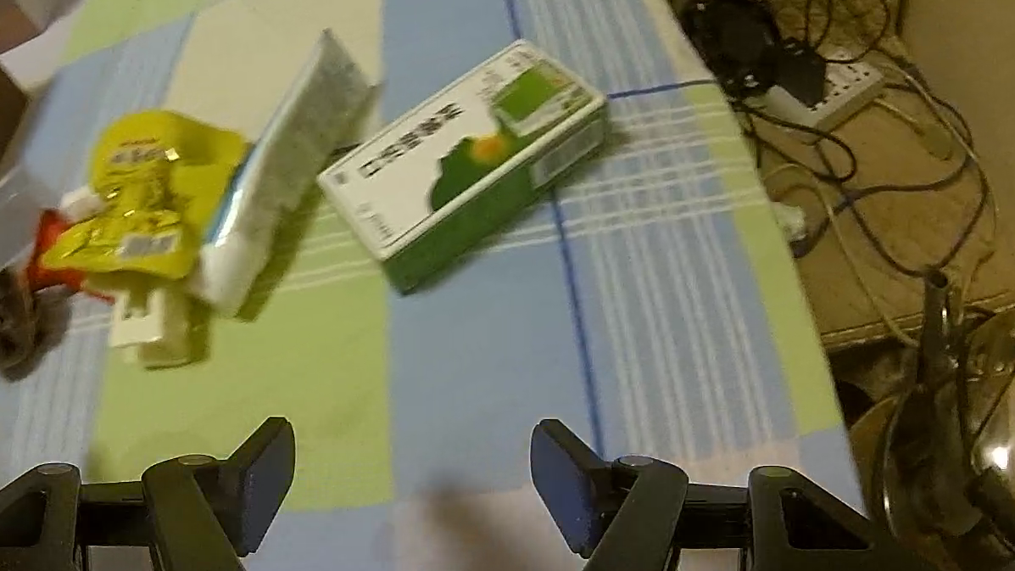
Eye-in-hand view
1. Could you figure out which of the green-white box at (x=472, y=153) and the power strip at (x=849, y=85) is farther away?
The power strip.
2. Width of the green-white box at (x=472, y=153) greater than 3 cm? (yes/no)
Yes.
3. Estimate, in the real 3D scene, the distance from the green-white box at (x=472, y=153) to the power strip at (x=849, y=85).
59.5 cm.
